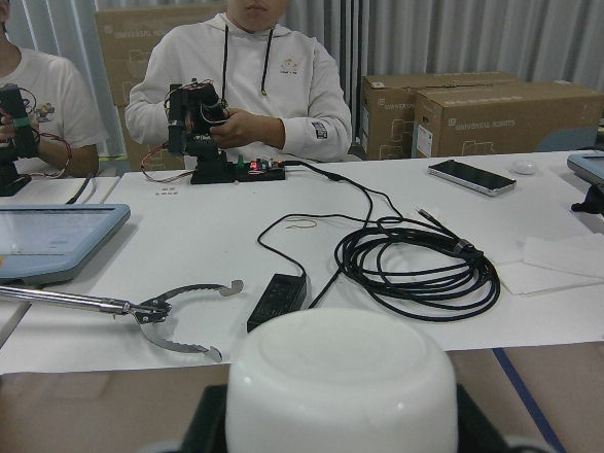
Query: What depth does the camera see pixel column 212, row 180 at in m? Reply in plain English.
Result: Somewhere near 1.00 meters.
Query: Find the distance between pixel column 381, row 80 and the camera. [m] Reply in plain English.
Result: Somewhere near 3.02 meters.
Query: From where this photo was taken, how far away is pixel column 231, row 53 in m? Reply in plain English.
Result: I'd say 1.31 meters.
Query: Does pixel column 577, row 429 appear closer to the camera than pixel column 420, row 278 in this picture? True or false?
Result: True.
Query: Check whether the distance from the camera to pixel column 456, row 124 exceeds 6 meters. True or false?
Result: False.
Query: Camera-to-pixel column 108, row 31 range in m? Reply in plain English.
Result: Looks like 2.53 meters.
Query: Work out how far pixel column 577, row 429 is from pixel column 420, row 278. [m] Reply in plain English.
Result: Roughly 0.32 meters in a straight line.
